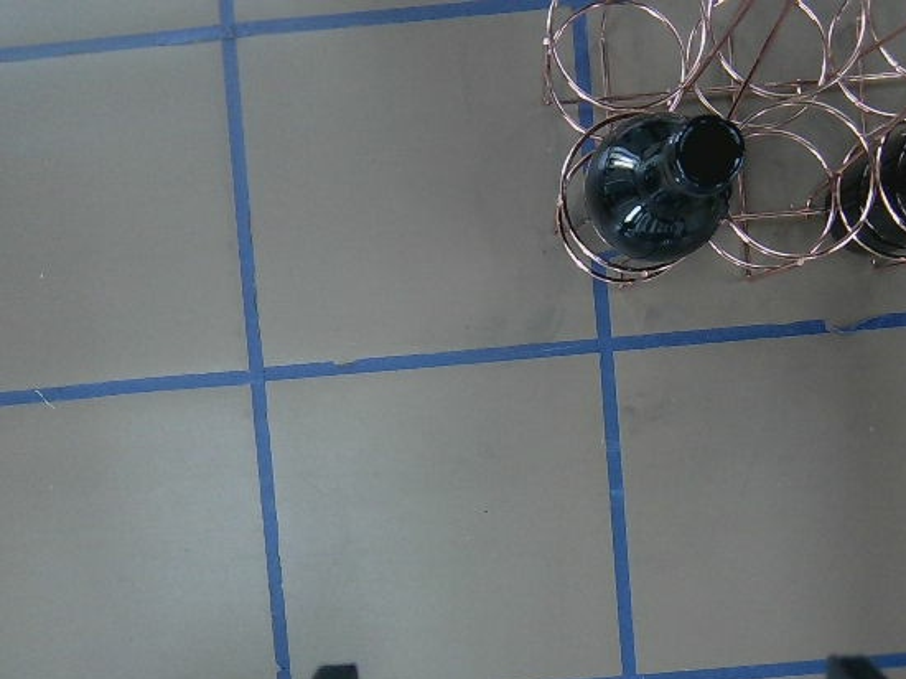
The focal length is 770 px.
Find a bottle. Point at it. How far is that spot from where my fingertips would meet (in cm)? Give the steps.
Where the fingertips would meet: at (586, 671), depth ≈ 16.0 cm
Bottle: at (661, 213), depth ≈ 35.0 cm
Ahead = object depth - fingertip depth = 35.0 - 16.0 = 19.0 cm
Right of the fingertips ≈ 4.8 cm
Down from the fingertips ≈ -14.1 cm
Straight-line distance = sqrt(ahead^2 + right^2 + down^2) = sqrt(19.0^2 + 4.8^2 + (-14.1)^2) = 24.1 cm
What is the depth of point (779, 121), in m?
0.523
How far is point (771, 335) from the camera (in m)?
0.529
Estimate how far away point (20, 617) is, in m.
0.543
